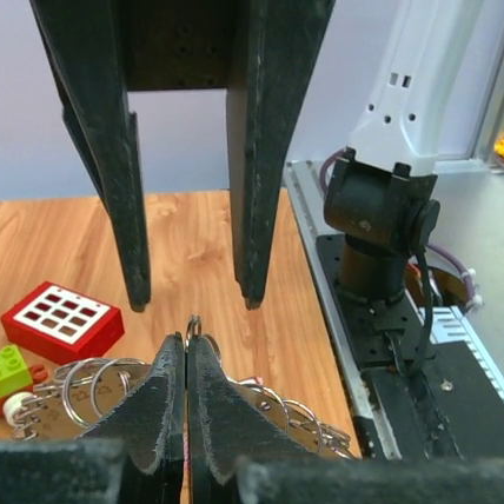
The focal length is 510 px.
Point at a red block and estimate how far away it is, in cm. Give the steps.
Location: (60, 324)
Edge pixels: (12, 307), (112, 345)
Apparent size = sqrt((112 - 12)**2 + (345 - 307)**2) = 107 px
True size ~ 10.3 cm
Distance from the camera = focal length * true size / apparent size = 510 * 10.3 / 107 = 49.1 cm
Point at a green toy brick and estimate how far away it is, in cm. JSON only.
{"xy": [5, 367], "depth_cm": 40.7}
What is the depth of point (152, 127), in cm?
73.0
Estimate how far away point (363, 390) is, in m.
0.430
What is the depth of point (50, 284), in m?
0.514
